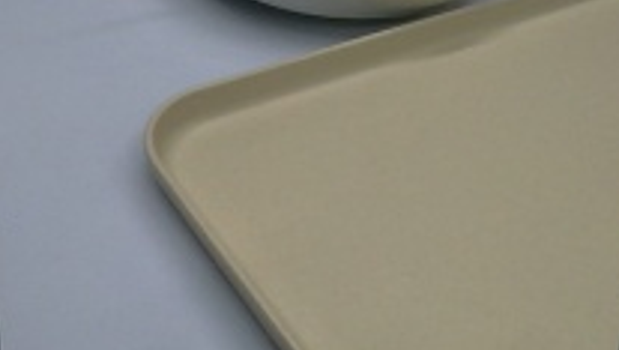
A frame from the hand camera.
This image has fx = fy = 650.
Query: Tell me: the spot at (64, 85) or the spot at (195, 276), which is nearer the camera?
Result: the spot at (195, 276)
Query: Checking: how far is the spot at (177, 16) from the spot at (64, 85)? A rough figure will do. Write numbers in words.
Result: eight centimetres
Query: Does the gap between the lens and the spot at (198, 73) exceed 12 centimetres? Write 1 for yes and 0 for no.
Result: 1
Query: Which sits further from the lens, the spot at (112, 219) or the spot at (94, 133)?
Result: the spot at (94, 133)
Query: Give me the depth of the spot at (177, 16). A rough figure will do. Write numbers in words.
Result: thirty-two centimetres
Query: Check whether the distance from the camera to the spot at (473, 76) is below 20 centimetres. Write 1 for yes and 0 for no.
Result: 0
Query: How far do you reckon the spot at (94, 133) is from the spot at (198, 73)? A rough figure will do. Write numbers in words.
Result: six centimetres
